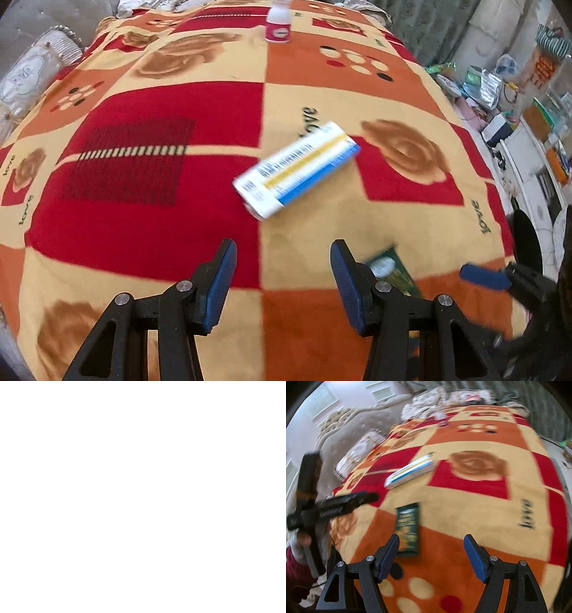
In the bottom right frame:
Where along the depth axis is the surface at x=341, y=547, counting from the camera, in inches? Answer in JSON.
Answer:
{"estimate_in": 9.1}
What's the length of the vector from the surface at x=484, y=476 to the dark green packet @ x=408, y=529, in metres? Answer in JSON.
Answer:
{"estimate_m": 0.163}
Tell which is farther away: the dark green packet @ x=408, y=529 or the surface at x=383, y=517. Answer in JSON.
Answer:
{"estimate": "surface at x=383, y=517"}
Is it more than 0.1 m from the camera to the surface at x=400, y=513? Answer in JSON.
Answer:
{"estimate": true}
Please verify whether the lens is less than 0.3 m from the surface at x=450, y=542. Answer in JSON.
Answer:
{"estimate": true}
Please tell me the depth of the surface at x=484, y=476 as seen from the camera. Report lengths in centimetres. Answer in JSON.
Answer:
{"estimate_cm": 18.1}
